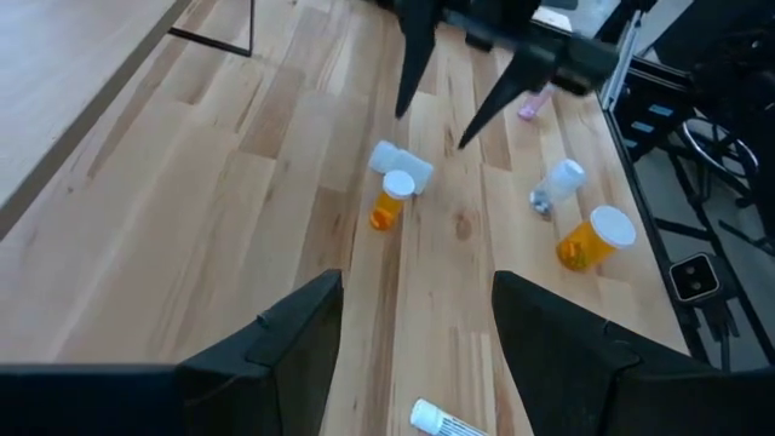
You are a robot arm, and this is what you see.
1. Give your best guess for how wide the white cap near (612,224) is.
Options: 3cm | 5cm
5cm
2. Work out how far the small bottle near (396,182) is from the camera's viewpoint.
Options: 33cm | 61cm | 207cm | 112cm
33cm
3. How far is the white cap near (612,224) from me, looking through this camera?
Options: 37cm | 14cm | 23cm
37cm
